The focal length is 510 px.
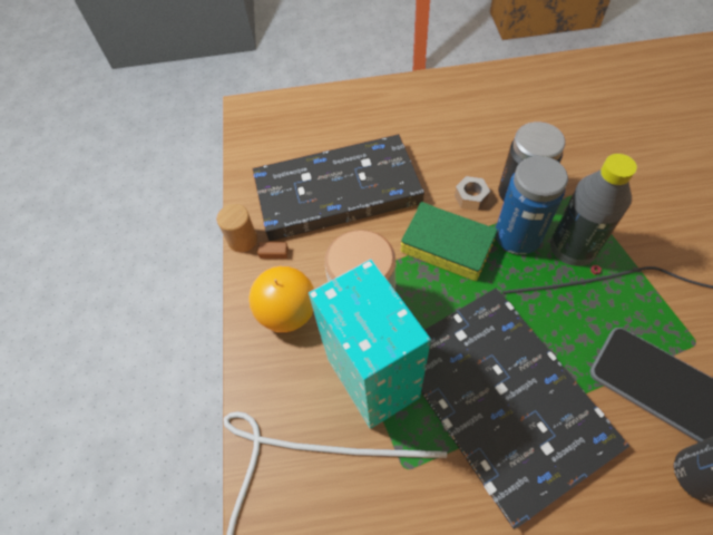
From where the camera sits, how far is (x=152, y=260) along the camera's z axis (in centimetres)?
169.5

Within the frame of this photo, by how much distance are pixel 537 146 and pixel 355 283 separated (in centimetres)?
30.2

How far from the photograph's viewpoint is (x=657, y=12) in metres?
2.203

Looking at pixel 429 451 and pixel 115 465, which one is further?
pixel 115 465

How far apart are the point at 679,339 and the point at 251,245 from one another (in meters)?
0.521

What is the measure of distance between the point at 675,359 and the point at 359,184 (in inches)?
16.68

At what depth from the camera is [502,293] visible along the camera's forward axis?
0.620 metres

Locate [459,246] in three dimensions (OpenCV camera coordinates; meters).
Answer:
(0.126, -0.025, 0.625)

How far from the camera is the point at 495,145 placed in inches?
29.19

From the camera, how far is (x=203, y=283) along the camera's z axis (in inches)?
64.55

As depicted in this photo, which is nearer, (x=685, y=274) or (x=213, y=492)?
(x=685, y=274)

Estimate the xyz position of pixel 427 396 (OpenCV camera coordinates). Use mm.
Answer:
(76, 138, 551)

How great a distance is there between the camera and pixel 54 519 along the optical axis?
131.0 cm

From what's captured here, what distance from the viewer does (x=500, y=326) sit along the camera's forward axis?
588mm

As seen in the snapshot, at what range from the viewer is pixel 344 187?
0.684 m

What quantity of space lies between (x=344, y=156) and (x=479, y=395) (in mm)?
364

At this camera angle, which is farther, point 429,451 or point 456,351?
point 456,351
